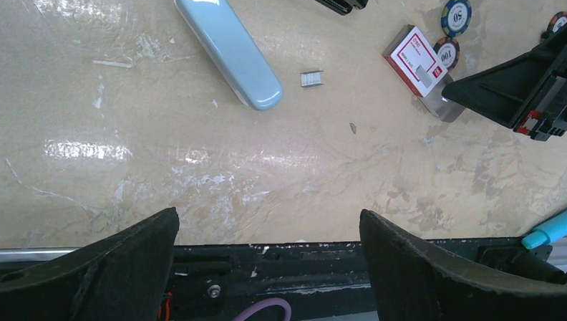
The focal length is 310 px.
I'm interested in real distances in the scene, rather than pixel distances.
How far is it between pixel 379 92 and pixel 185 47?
0.20m

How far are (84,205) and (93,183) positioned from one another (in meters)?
0.02

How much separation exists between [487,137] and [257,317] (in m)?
0.38

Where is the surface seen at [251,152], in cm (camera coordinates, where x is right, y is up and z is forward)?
(-3.1, 0.7, 29.7)

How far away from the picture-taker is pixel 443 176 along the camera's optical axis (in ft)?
1.33

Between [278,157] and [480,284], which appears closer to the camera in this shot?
[480,284]

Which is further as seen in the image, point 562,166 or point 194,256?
point 562,166

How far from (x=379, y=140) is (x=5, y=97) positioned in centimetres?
33.2

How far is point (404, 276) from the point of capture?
0.09 m

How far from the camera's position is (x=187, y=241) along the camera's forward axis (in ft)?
1.00

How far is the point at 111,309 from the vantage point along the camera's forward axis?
0.290ft

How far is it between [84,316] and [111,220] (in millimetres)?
220

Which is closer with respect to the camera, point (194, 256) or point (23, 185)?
point (23, 185)

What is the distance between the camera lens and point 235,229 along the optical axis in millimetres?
319

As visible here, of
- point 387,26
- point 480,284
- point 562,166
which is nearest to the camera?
point 480,284

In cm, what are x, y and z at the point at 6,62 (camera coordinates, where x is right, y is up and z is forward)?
(-18.9, 6.7, 21.0)

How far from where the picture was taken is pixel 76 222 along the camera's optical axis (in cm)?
26.0

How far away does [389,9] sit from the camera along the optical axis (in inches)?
11.71

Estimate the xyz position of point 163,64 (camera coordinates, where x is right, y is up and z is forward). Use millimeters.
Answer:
(-95, 76, 244)

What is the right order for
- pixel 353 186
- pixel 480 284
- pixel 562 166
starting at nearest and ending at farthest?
pixel 480 284, pixel 353 186, pixel 562 166

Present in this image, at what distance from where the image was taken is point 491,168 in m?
0.44

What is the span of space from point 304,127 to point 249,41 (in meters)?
0.11

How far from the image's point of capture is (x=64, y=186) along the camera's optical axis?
0.813 ft
